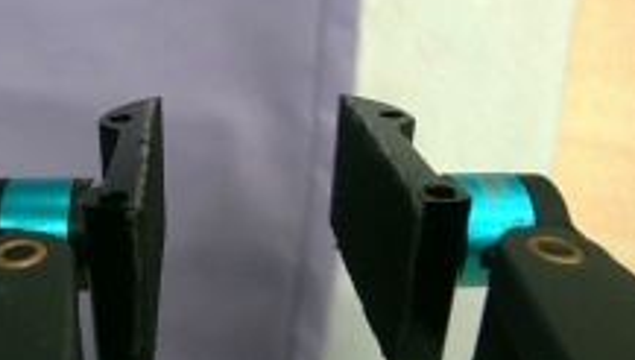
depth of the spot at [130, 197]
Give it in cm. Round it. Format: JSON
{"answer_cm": 8}
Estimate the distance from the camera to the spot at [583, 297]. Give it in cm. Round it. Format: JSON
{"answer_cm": 7}
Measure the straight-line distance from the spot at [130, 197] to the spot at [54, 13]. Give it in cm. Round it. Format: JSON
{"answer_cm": 9}
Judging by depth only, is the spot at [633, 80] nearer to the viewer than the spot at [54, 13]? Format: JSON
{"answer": false}
